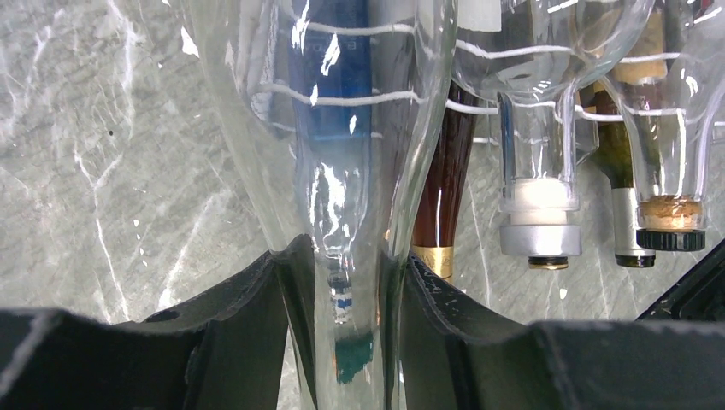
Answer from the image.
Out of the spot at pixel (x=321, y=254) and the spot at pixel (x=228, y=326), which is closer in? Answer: spot at pixel (x=228, y=326)
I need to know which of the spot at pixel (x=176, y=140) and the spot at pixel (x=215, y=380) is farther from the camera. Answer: spot at pixel (x=176, y=140)
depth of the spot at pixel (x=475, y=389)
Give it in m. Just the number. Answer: 0.056
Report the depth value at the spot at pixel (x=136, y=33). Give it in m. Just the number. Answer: 0.266
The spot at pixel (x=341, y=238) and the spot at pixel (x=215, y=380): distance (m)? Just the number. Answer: 0.069
